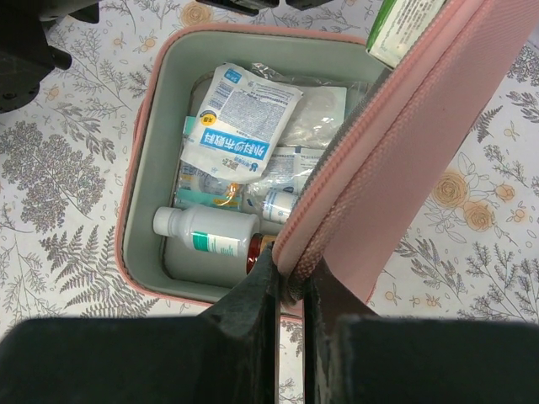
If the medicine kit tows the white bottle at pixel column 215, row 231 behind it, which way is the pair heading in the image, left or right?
right
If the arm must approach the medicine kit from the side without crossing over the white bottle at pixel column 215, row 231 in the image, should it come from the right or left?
right
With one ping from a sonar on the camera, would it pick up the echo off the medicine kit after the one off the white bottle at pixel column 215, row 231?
no
